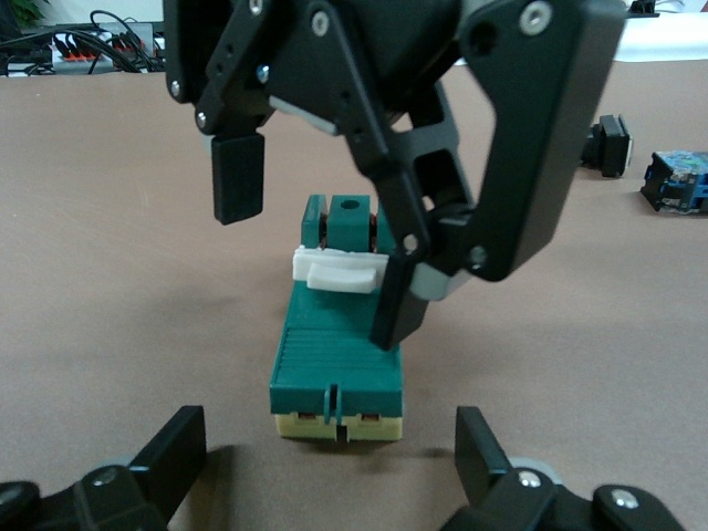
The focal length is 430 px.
In this image, the depth of the spot at pixel (x=509, y=361) is roughly 183 millimeters.
Seen from the camera, the white lever at (x=336, y=271) lies at a depth of 152 millimeters.
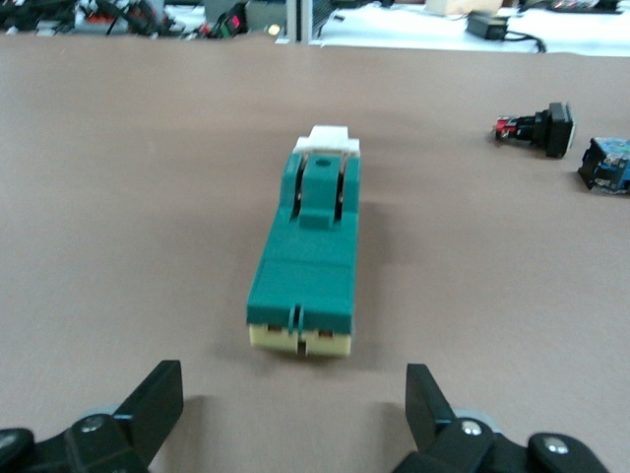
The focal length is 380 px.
In this image, the depth of the load switch at (x=309, y=263) is roughly 171 millimeters.
Seen from the camera, the spot at pixel (x=535, y=341) lies at a depth of 178 millimeters.
